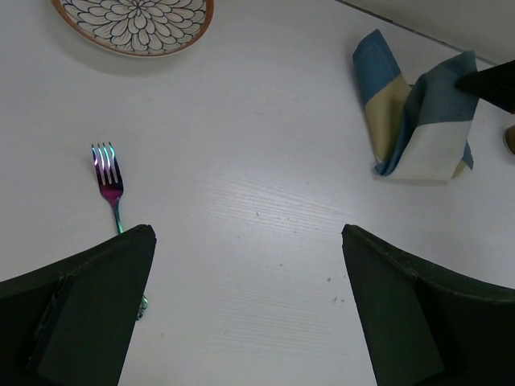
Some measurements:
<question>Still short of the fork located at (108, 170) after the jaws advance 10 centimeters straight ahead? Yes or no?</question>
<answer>yes</answer>
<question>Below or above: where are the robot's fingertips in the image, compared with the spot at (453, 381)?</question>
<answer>The robot's fingertips appear above the spot at (453, 381) in the image.</answer>
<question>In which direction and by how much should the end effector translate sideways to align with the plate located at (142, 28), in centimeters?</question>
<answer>From here, 15.3 centimeters left.</answer>
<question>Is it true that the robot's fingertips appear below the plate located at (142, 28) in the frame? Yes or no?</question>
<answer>Yes.</answer>
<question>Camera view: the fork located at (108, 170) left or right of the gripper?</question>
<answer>Confirmed: left.</answer>
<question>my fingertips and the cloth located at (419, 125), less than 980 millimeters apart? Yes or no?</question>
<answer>yes</answer>
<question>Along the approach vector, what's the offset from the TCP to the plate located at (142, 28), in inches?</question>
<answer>Approx. 14.4 inches.</answer>
